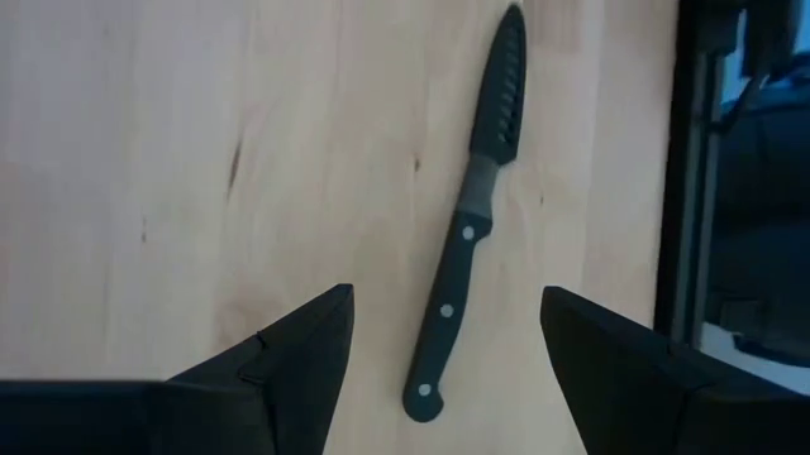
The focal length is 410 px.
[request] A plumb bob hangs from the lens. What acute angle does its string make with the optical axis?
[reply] roughly 8 degrees
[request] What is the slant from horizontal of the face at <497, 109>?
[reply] roughly 7 degrees
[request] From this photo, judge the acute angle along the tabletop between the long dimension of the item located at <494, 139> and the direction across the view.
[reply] roughly 76 degrees
